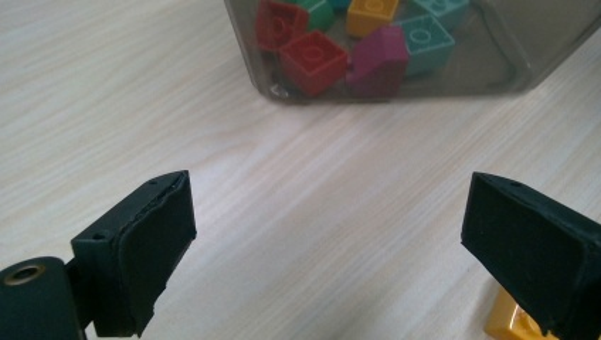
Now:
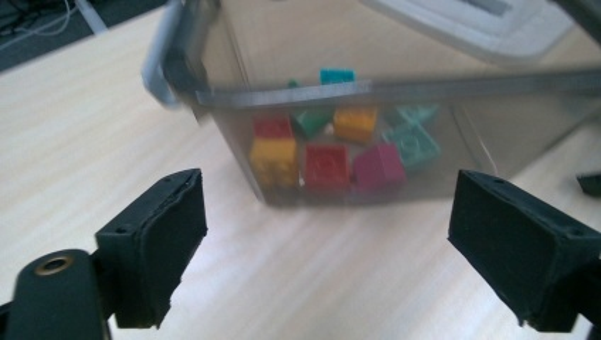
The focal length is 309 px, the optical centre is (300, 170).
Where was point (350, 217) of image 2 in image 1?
[362, 116]
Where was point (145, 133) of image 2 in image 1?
[137, 36]
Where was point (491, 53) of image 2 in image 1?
out of view
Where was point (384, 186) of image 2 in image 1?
[403, 71]
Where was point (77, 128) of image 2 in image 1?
[63, 30]
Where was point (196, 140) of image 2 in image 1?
[193, 43]
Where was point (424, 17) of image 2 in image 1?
out of view
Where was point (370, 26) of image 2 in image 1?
out of view
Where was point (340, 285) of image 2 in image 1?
[349, 180]
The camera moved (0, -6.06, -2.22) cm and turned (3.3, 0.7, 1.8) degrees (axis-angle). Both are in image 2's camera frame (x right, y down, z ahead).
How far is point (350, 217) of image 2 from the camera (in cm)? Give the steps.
Same point in image 1: (362, 116)
Lens distortion: small
Corrected for the turn = (362, 116) rotated by (-3.3, -0.7, -1.8) degrees = (356, 132)
Disparity in y = 132 - 217 = -85 px
Pixels from centre = 132 - 170 = -38 px
Depth = (focal length * move down - pixels from centre * move ahead) / disparity = (309 * (-6.06) - (-38) * (-2.22)) / (-85) = (-1872.54 - 84.36) / (-85) = -1956.9 / (-85) = 23.0 cm
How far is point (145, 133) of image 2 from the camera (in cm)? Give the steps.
Same point in image 1: (137, 36)
Lens distortion: small
Corrected for the turn = (137, 36) rotated by (-3.3, -0.7, -1.8) degrees = (132, 61)
Disparity in y = 61 - 133 = -72 px
Pixels from centre = 61 - 170 = -109 px
Depth = (focal length * move down - pixels from centre * move ahead) / disparity = (309 * (-6.06) - (-109) * (-2.22)) / (-72) = (-1872.54 - 241.98) / (-72) = -2114.52 / (-72) = 29.4 cm
